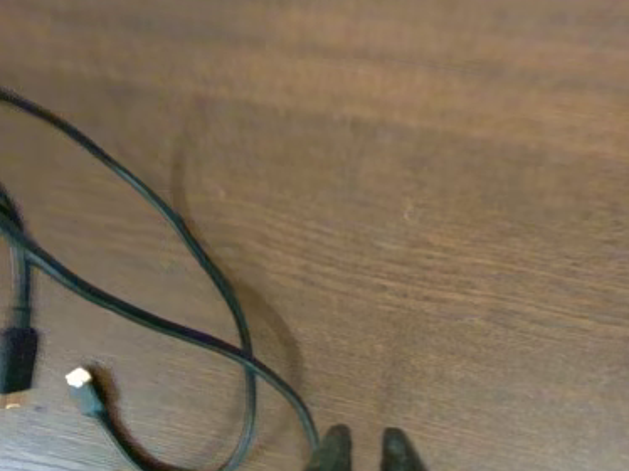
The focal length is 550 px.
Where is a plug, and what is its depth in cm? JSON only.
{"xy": [9, 377], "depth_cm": 33.4}
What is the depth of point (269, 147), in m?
0.327
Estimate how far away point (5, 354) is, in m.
0.335
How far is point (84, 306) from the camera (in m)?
0.332
